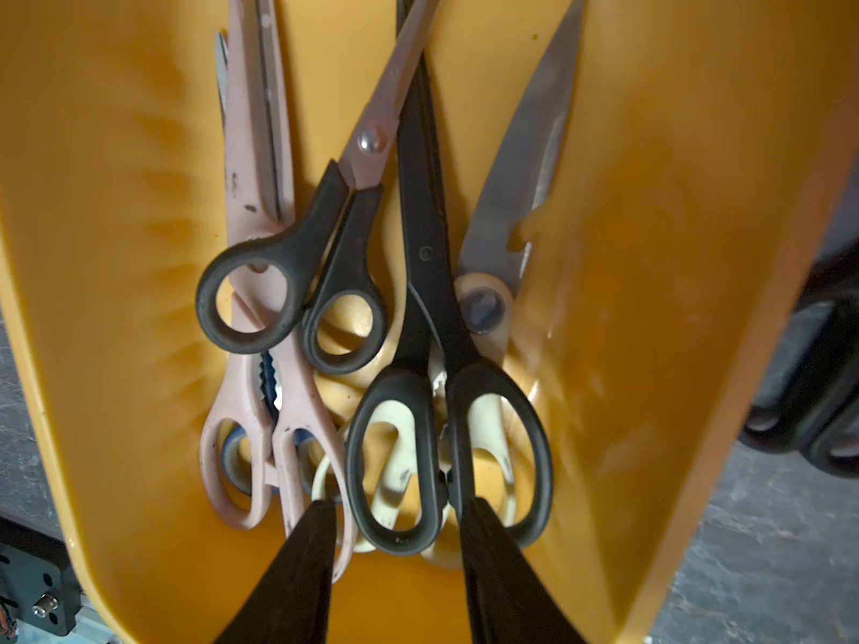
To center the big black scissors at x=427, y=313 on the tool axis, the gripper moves 0.4 inches to the right and 1.4 inches up.
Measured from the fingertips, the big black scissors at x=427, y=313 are 2.3 inches away.
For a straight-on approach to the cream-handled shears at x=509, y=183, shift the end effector 1.4 inches to the right and 2.8 inches up.
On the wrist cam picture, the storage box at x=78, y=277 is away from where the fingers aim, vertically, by 2.1 inches up.
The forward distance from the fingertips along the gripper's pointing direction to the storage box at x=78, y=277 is 1.2 inches.
